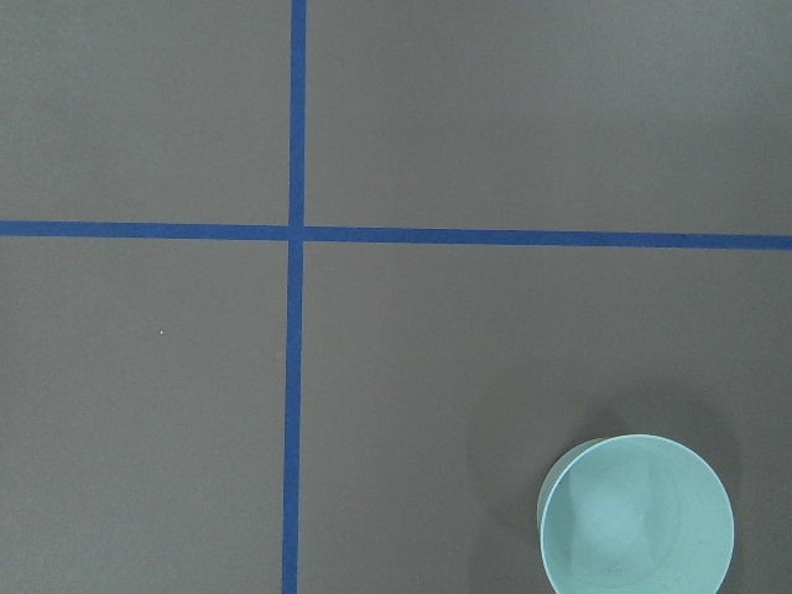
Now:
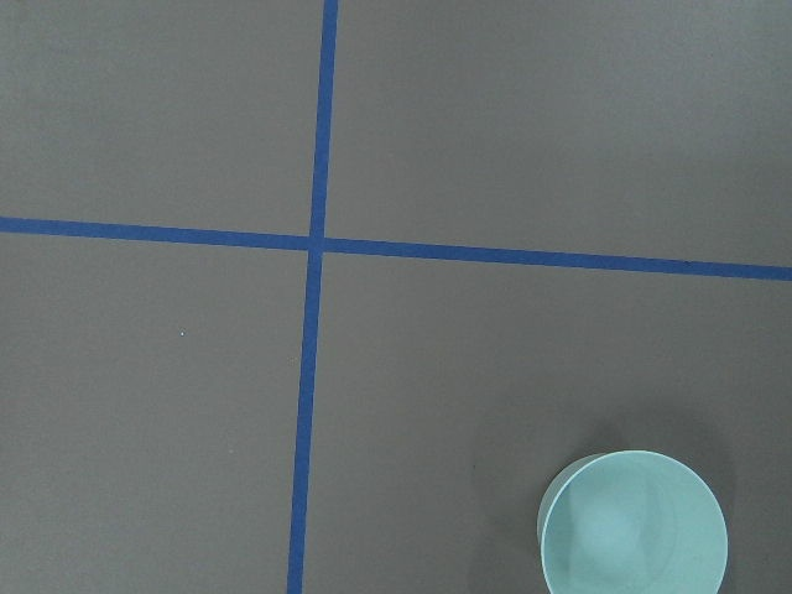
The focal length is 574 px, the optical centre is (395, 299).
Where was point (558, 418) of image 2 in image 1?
[555, 404]
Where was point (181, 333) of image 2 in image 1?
[160, 332]
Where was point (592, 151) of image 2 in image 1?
[581, 123]
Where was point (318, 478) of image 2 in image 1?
[309, 475]
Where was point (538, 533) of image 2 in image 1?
[538, 523]
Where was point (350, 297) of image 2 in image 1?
[334, 287]
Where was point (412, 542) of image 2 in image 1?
[408, 536]
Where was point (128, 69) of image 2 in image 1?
[91, 59]
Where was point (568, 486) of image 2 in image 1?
[567, 473]
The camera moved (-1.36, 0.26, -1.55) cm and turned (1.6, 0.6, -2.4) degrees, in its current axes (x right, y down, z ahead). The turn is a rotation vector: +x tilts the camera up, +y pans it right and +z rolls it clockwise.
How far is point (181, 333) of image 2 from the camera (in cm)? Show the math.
Match in image 1: (160, 332)
Lens distortion: small
With the camera's turn undone = (160, 332) rotated by (-1.6, -0.6, 2.4) degrees = (151, 338)
Parallax in x = 151 − 181 = -30 px
Pixels from centre = 151 − 395 = -244 px
Depth = (focal length × move right − pixels from centre × move ahead) ÷ parallax = (574 × (-1.36) − (-244) × (-1.55)) ÷ (-30) = (-780.64 − 378.2) ÷ (-30) = -1158.84 ÷ (-30) = 38.6 cm
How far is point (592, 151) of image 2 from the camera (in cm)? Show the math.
Match in image 1: (581, 123)
Lens distortion: small
With the camera's turn undone = (581, 123) rotated by (-1.6, -0.6, 2.4) degrees = (580, 149)
Parallax in x = 580 − 592 = -12 px
Pixels from centre = 580 − 395 = 185 px
Depth = (focal length × move right − pixels from centre × move ahead) ÷ parallax = (574 × (-1.36) − 185 × (-1.55)) ÷ (-12) = (-780.64 − (-286.75)) ÷ (-12) = -493.89 ÷ (-12) = 41.2 cm
